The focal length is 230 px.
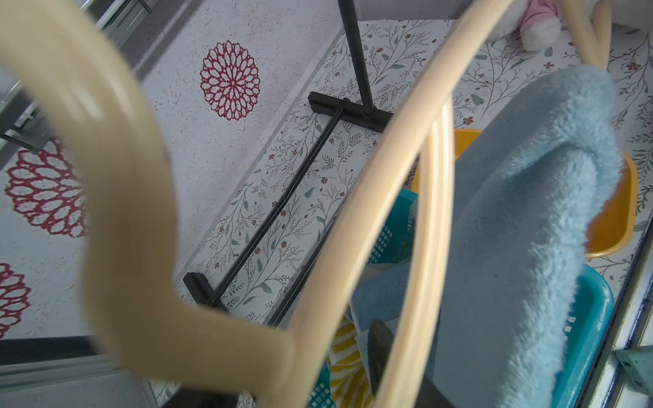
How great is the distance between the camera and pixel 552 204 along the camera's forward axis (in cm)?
10.2

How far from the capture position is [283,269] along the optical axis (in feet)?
1.679

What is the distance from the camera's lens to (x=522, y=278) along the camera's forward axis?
0.102 meters

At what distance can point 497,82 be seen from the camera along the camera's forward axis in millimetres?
456

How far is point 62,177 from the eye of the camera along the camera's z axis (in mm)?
432

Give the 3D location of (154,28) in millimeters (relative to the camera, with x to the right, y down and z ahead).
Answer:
(-291, -305, 427)

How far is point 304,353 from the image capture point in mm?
52

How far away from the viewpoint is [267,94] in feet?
2.109

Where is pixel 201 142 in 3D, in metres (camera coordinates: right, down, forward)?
(-0.276, -0.141, 0.580)

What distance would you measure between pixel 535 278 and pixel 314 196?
1.505ft

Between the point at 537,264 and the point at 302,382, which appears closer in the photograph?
the point at 302,382

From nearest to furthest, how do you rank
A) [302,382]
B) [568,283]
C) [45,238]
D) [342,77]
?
1. [302,382]
2. [568,283]
3. [45,238]
4. [342,77]

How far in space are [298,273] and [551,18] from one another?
0.651 meters

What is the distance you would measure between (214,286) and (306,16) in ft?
2.326

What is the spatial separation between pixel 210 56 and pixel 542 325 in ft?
2.068

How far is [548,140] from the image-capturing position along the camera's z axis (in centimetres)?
9.9

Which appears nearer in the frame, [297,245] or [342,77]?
[297,245]

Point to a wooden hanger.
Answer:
(388, 177)
